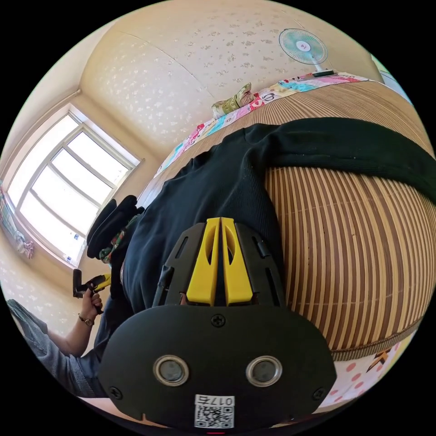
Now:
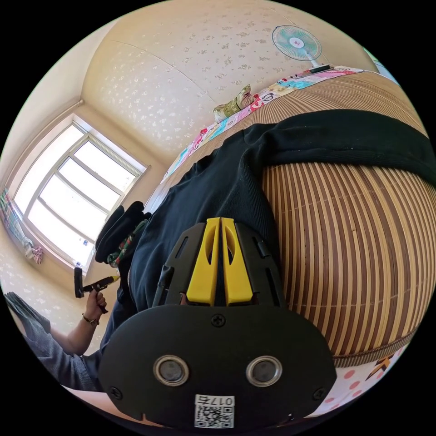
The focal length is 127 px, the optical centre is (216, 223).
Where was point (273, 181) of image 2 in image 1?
[276, 183]
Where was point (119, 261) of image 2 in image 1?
[111, 257]
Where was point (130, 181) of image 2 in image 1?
[123, 174]
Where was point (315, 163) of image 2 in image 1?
[318, 169]
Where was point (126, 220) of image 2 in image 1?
[119, 215]
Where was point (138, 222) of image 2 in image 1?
[131, 217]
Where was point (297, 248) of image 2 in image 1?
[300, 249]
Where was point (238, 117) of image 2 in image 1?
[237, 115]
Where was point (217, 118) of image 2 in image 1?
[215, 114]
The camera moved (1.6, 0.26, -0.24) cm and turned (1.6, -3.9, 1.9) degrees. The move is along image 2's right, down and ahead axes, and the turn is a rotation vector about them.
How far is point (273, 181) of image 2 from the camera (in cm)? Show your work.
Match in image 1: (276, 183)
Lens distortion: too large to triangulate
Depth by eye ≈ 17.7 cm
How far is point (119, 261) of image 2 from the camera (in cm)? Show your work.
Match in image 1: (111, 257)
Lens distortion: too large to triangulate
Depth by eye ≈ 52.3 cm
